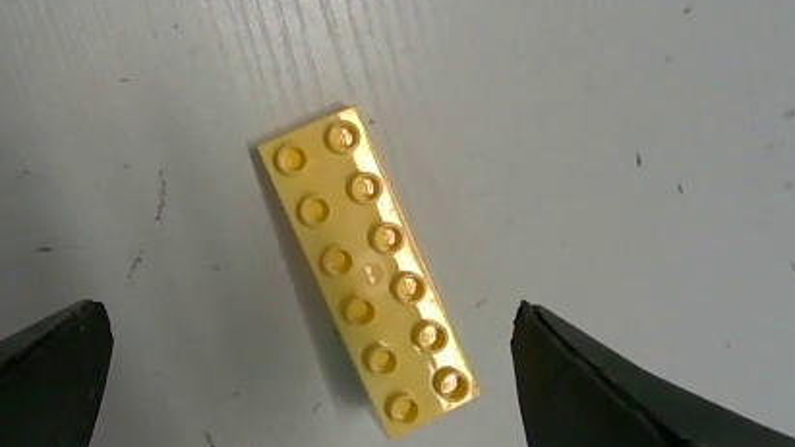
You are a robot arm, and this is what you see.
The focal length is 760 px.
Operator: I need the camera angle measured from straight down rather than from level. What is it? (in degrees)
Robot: 25
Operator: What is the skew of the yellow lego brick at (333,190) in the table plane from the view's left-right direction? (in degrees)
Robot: 70
